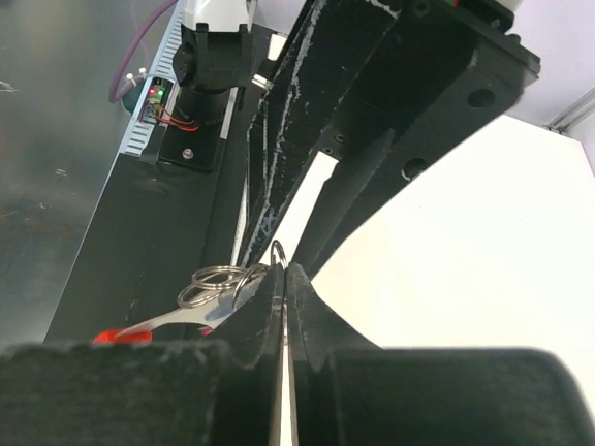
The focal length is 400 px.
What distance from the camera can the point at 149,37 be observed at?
0.61 meters

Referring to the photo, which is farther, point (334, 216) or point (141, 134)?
point (141, 134)

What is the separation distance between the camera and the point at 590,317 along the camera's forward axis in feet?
2.08

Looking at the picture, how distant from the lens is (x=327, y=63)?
0.432ft

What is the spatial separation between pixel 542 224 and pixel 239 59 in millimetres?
587

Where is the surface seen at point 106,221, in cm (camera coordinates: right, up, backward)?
(-21.4, 0.2, -44.7)

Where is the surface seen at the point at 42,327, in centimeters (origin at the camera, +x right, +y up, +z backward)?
(-24.3, -10.0, -37.6)

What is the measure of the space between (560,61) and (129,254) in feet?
2.93

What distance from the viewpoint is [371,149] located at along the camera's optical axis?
0.15 metres

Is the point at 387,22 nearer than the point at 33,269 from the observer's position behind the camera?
Yes

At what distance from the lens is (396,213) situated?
0.60 metres

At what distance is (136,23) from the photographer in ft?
2.04

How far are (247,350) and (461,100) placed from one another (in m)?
0.11

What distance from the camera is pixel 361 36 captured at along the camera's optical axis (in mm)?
124

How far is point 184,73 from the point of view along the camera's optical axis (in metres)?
0.46

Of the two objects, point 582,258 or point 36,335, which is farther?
point 582,258

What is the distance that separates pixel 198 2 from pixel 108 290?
1.023 ft

